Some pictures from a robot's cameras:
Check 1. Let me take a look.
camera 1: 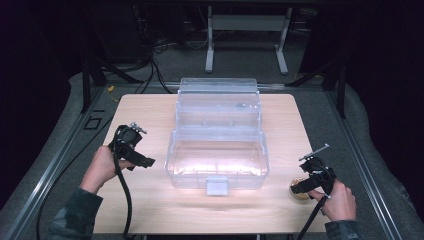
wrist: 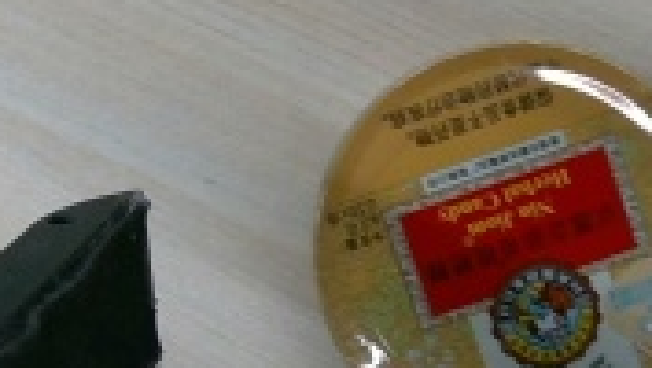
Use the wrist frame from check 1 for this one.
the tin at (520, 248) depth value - 13.2 cm
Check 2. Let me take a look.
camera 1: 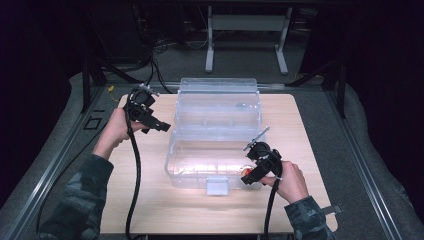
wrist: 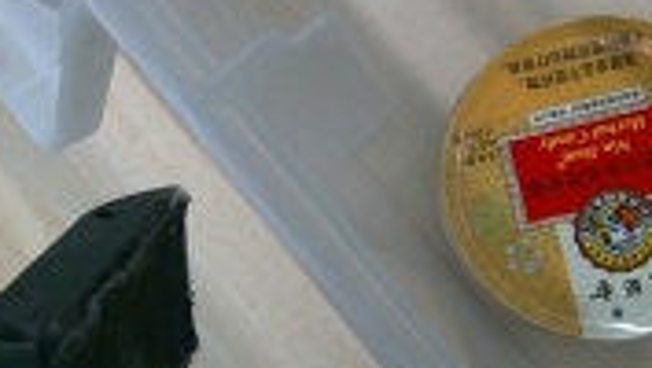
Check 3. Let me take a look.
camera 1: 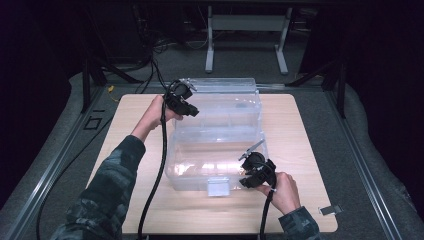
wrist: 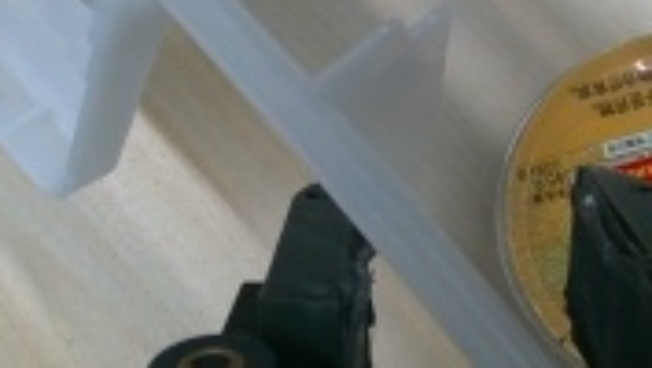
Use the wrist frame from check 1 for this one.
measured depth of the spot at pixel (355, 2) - 15.7 cm
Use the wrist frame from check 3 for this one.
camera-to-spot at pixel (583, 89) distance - 14.7 cm
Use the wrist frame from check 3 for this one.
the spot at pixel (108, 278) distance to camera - 18.3 cm
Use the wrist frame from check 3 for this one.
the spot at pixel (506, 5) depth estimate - 17.8 cm
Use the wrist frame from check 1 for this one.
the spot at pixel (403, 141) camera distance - 13.4 cm
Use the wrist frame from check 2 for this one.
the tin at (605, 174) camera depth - 16.3 cm
